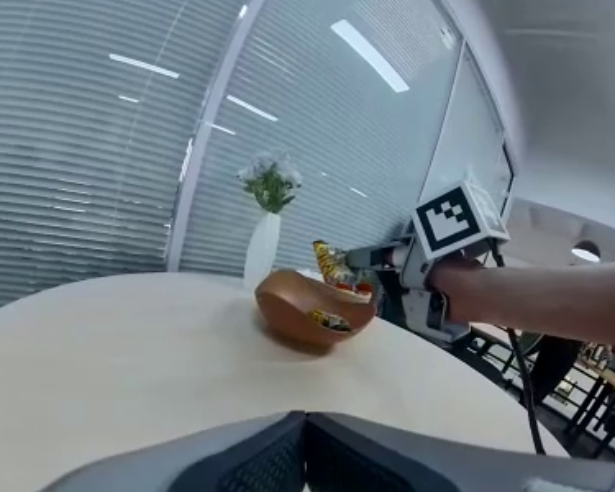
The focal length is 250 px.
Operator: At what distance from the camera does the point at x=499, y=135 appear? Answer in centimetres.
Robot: 188.9 cm
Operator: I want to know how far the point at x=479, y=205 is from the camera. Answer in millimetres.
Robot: 218 mm
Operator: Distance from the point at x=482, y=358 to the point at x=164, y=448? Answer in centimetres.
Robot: 197.1 cm
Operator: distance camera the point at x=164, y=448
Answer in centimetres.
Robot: 5.8 cm
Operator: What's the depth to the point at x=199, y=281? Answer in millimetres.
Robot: 574 mm
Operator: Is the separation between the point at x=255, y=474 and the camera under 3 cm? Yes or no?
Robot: no
